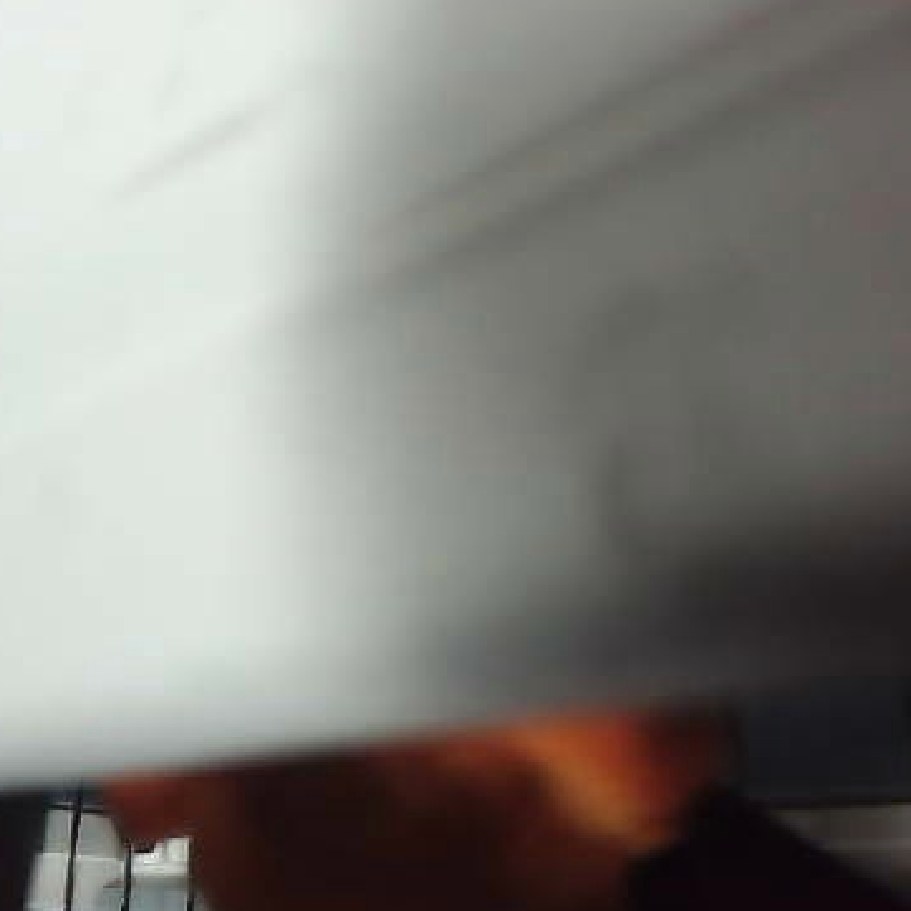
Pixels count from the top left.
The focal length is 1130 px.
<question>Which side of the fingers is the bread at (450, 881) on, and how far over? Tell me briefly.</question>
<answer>1.1 cm to the right or so.</answer>
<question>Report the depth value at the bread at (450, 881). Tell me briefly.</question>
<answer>Maybe 9.5 cm.</answer>
